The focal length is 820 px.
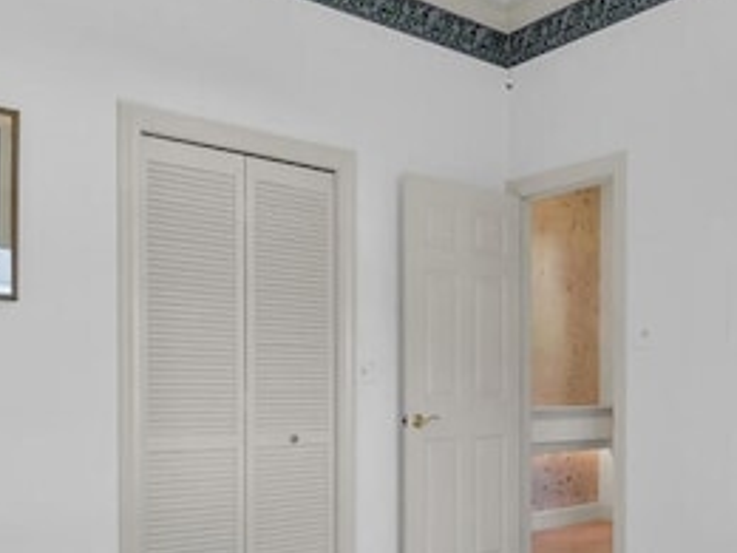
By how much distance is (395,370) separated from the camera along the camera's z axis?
4.21 meters

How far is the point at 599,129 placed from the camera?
411 cm

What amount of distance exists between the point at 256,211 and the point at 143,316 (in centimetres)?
70

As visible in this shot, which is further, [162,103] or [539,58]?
[539,58]

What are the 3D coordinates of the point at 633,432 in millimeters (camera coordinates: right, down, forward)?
(1257, 739, 3701)

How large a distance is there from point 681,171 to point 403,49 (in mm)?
1599

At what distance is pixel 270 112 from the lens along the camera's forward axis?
405 centimetres

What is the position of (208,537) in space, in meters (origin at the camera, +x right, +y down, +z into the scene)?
(-0.66, 1.13, 3.67)

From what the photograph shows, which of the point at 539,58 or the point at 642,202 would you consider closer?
the point at 642,202

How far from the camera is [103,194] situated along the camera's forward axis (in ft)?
11.9

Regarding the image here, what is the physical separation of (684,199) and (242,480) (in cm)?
234

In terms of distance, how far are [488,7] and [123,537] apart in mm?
3199

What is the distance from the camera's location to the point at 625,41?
4002 mm

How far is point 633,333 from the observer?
12.4ft

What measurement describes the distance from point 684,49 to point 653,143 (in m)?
0.43

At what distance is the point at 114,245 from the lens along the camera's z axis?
361 centimetres

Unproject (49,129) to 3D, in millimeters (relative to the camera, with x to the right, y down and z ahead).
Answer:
(-1123, -513, 3556)

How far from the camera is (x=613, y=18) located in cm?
408

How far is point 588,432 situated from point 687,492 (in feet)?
8.12

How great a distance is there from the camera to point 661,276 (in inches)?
144

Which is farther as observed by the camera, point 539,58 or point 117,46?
point 539,58
